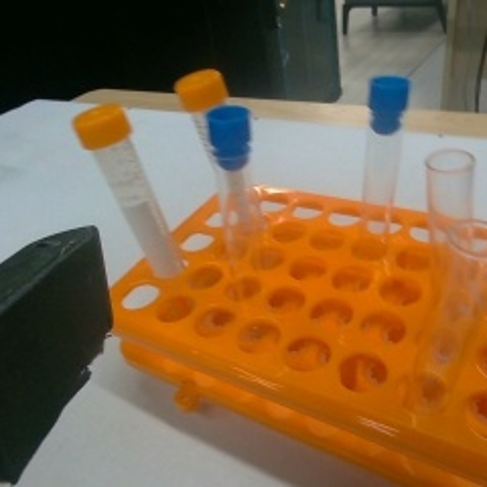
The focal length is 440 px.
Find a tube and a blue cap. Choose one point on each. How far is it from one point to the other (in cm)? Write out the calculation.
Tube: at (102, 124), depth ≈ 17.0 cm
Blue cap: at (388, 86), depth ≈ 16.6 cm
Gap in the image plane ≈ 11.1 cm
Depth gap = 17.0 − 16.6 = 0.4 cm
Total distance = √(gap in the image plane² + depth gap²) = √(11.1² + 0.4²) = 11.1 cm
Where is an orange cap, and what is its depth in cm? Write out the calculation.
Pixel: (199, 88)
Edges: (181, 99), (222, 81)
Apparent size = √((222 − 181)² + (99 − 81)²) = 45 px
Actual size ≈ 1.9 cm
Distance from the camera = focal length × actual size / apparent size = 440 × 1.9 / 45 = 18.6 cm
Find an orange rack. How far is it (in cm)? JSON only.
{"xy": [281, 339], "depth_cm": 17.5}
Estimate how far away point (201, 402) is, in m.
0.213
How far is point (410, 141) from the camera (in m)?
0.400
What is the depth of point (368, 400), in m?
0.150
